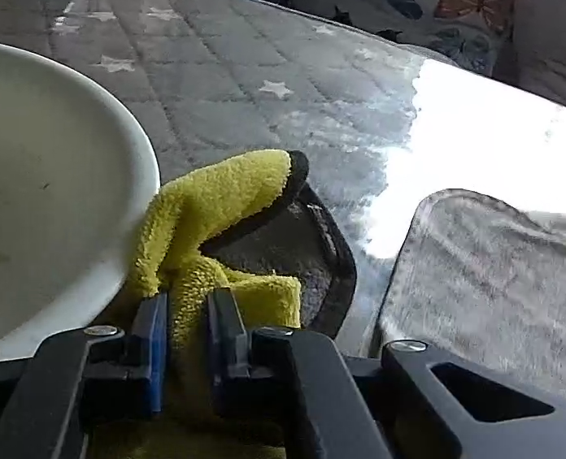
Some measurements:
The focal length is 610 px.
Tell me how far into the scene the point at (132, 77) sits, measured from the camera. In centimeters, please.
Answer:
34.5
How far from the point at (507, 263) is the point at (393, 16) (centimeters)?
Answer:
138.4
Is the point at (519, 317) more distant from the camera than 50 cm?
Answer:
No
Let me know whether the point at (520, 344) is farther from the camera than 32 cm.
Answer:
No
